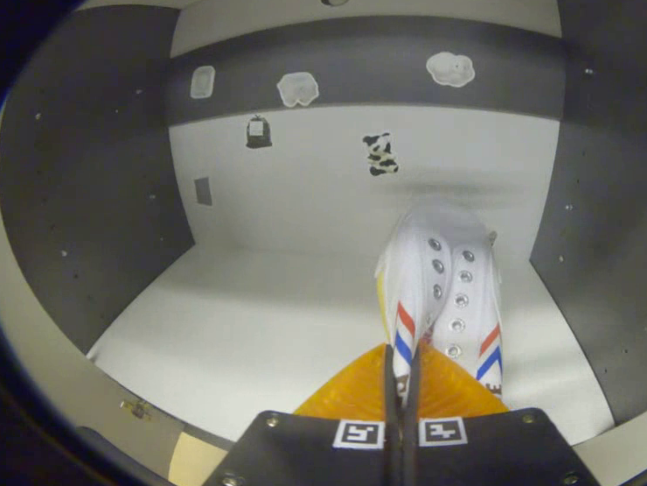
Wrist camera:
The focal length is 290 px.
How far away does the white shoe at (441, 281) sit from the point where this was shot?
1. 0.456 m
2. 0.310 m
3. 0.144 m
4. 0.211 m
3.
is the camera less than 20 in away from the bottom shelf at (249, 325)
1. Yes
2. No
1.
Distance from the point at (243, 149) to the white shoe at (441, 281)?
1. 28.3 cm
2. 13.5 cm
1.
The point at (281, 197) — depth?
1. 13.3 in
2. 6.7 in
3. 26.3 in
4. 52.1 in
1.
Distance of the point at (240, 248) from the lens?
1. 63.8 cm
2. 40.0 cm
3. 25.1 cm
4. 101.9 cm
2.
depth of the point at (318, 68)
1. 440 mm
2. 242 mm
2.
